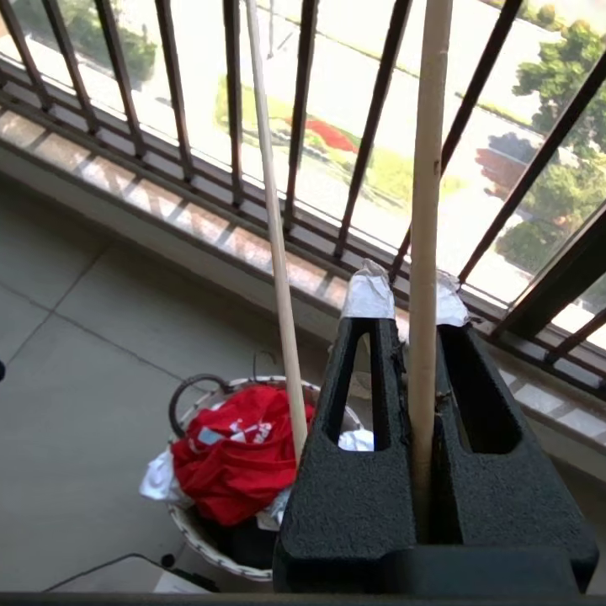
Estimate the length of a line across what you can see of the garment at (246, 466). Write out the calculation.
Real span ≈ 17.9 cm
Opposite edges: (217, 408), (266, 505)
Span in the image = √((266 - 217)² + (505 - 408)²) = 109 px
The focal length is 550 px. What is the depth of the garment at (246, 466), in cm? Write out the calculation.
Depth = focal length · real span / span in the image = 550 · 17.9 / 109 = 90.3 cm
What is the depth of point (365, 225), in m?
1.13
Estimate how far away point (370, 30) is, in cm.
73.8
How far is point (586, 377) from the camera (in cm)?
114.1
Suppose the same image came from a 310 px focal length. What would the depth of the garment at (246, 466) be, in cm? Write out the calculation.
Depth = focal length · real span / span in the image = 310 · 17.9 / 109 = 50.9 cm
